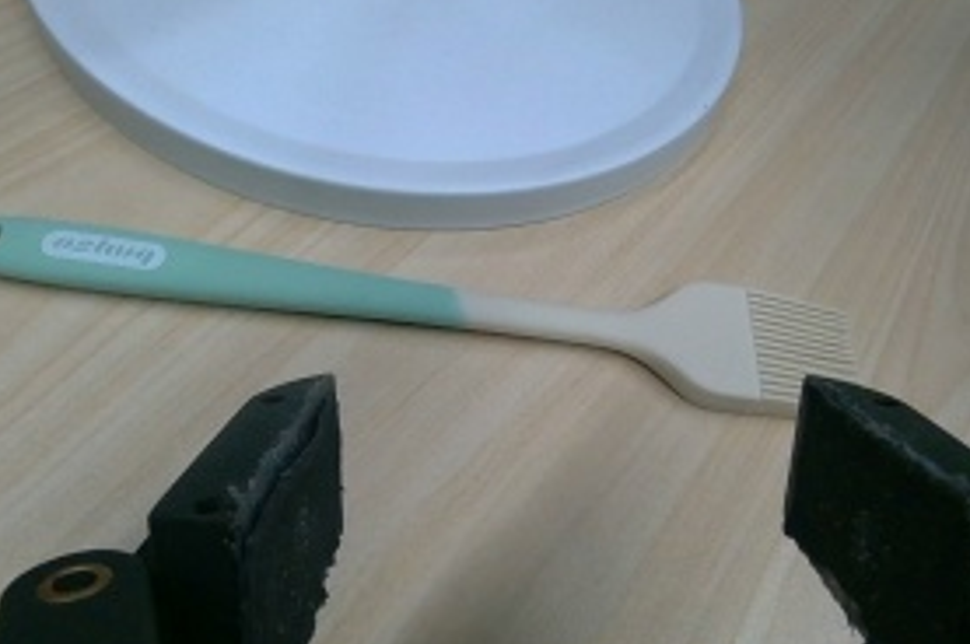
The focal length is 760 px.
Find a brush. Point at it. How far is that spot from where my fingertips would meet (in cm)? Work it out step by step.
Where the fingertips would meet: at (565, 432), depth: about 11.4 cm
Brush: at (337, 285), depth: about 16.5 cm
Forward = object depth - fingertip depth = 16.5 - 11.4 = 5.1 cm
Right of the fingertips: about -4.5 cm
Down from the fingertips: about -2.8 cm
Total distance = sqrt(forward^2 + right^2 + down^2) = sqrt(5.1^2 + (-4.5)^2 + (-2.8)^2) = 7.4 cm
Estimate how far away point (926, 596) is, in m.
0.075
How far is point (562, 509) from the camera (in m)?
0.155
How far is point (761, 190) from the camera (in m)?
0.214
